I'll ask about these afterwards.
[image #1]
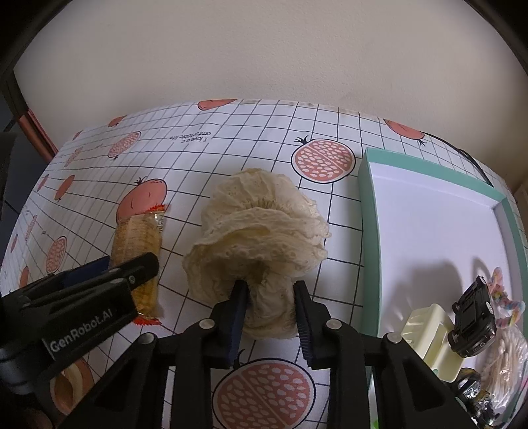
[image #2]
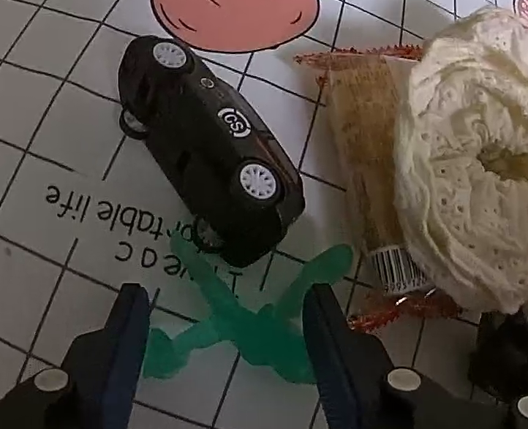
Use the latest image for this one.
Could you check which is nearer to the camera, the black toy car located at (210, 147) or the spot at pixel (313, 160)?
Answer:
The black toy car located at (210, 147).
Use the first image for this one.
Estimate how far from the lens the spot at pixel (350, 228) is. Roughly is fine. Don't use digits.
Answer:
Fifteen centimetres.
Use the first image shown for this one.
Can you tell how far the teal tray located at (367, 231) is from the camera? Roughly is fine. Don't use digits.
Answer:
Thirteen centimetres.
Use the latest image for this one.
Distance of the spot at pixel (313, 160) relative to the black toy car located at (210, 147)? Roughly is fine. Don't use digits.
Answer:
Five centimetres.
